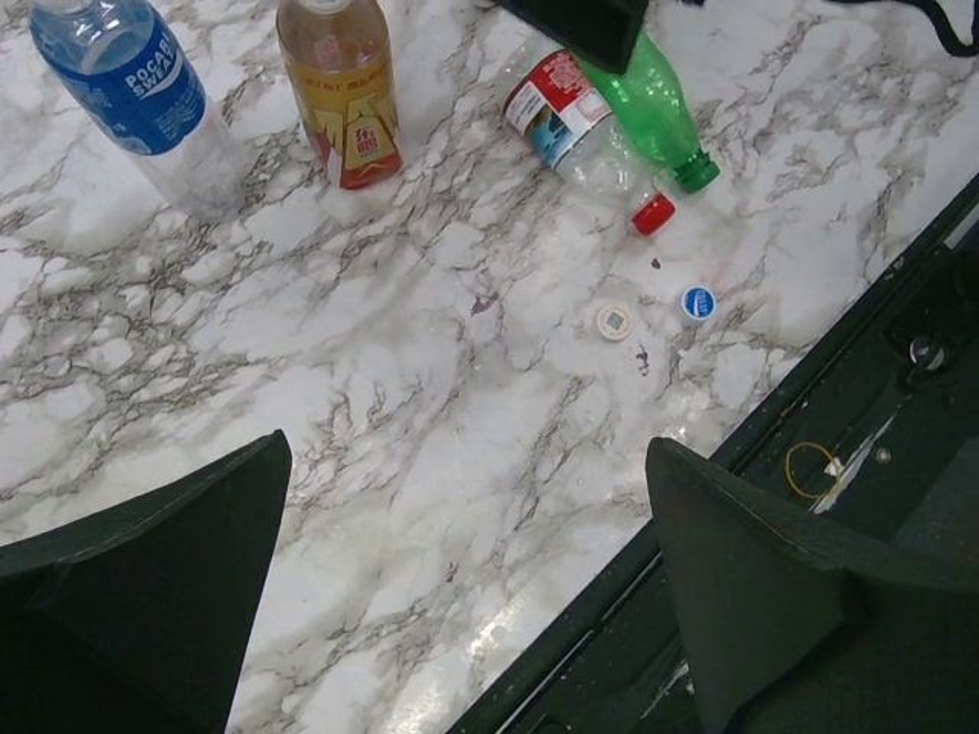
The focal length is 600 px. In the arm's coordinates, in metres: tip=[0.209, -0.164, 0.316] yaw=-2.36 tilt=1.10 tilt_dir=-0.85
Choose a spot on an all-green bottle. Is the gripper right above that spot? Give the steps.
All-green bottle: at (655, 92)
Spot straight below the gripper: (439, 490)
Offset right in the image ≈ 0.163 m
Offset up in the image ≈ 0.305 m
Image right, in the arm's axes = (cos(yaw), sin(yaw)) = (cos(-2.36), sin(-2.36)) = (-0.710, -0.704)
Image up, in the arm's axes = (-sin(yaw), cos(yaw)) = (0.704, -0.710)
Move = offset right * image right + offset up * image up = 0.163 * (-0.710, -0.704) + 0.305 * (0.704, -0.710) = (0.099, -0.331) m
New position = tip + move = (0.209, -0.164) + (0.099, -0.331) = (0.308, -0.495) m
Length of the move = sqrt(0.099^2 + (-0.331)^2) = 0.345 m
Lined up (within 0.02 m)? 0.345 >= 0.02, so no
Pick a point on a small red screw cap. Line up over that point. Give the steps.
Small red screw cap: at (653, 213)
Spot straight below the gripper: (439, 490)
Offset right in the image ≈ 0.159 m
Offset up in the image ≈ 0.206 m
Image right, in the arm's axes = (cos(yaw), sin(yaw)) = (cos(-2.36), sin(-2.36)) = (-0.710, -0.704)
Image up, in the arm's axes = (-sin(yaw), cos(yaw)) = (0.704, -0.710)
Move = offset right * image right + offset up * image up = 0.159 * (-0.710, -0.704) + 0.206 * (0.704, -0.710) = (0.032, -0.258) m
New position = tip + move = (0.209, -0.164) + (0.032, -0.258) = (0.241, -0.422) m
Length of the move = sqrt(0.032^2 + (-0.258)^2) = 0.260 m
Lined up already (within 0.02 m)? 0.260 >= 0.02, so no
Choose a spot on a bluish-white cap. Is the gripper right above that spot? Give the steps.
Bluish-white cap: at (698, 302)
Spot straight below the gripper: (439, 490)
Offset right in the image ≈ 0.202 m
Offset up in the image ≈ 0.145 m
Image right, in the arm's axes = (cos(yaw), sin(yaw)) = (cos(-2.36), sin(-2.36)) = (-0.710, -0.704)
Image up, in the arm's axes = (-sin(yaw), cos(yaw)) = (0.704, -0.710)
Move = offset right * image right + offset up * image up = 0.202 * (-0.710, -0.704) + 0.145 * (0.704, -0.710) = (-0.041, -0.245) m
New position = tip + move = (0.209, -0.164) + (-0.041, -0.245) = (0.168, -0.409) m
Length of the move = sqrt((-0.041)^2 + (-0.245)^2) = 0.248 m
Lined up (within 0.02 m)? 0.248 >= 0.02, so no
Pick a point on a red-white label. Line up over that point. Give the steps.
Red-white label: at (563, 115)
Spot straight below the gripper: (439, 490)
Offset right in the image ≈ 0.087 m
Offset up in the image ≈ 0.273 m
Image right, in the arm's axes = (cos(yaw), sin(yaw)) = (cos(-2.36), sin(-2.36)) = (-0.710, -0.704)
Image up, in the arm's axes = (-sin(yaw), cos(yaw)) = (0.704, -0.710)
Move = offset right * image right + offset up * image up = 0.087 * (-0.710, -0.704) + 0.273 * (0.704, -0.710) = (0.130, -0.255) m
New position = tip + move = (0.209, -0.164) + (0.130, -0.255) = (0.339, -0.419) m
Length of the move = sqrt(0.130^2 + (-0.255)^2) = 0.286 m
Lined up already (within 0.02 m)? 0.286 >= 0.02, so no
